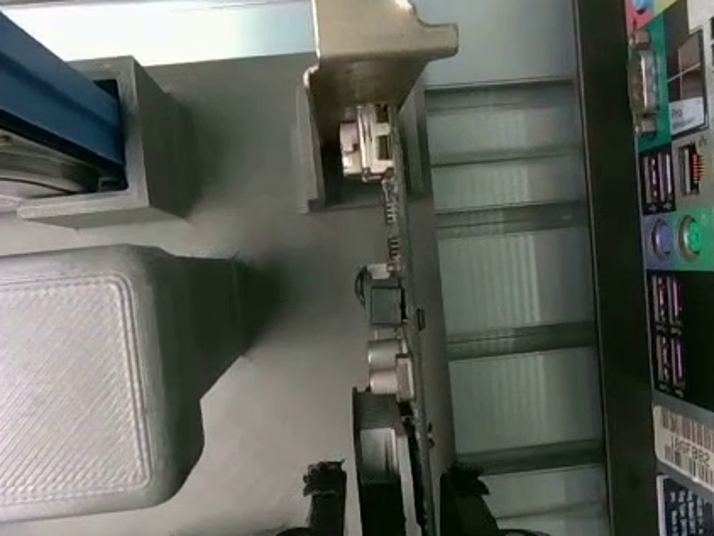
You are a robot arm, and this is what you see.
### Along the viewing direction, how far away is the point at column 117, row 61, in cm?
16.8 cm

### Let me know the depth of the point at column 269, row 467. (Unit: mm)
209 mm

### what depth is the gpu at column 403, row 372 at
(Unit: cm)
13.4 cm

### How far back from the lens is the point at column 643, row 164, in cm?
19.6 cm

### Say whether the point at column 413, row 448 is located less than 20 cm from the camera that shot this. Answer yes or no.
Yes

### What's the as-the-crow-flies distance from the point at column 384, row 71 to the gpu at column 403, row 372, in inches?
2.4 in

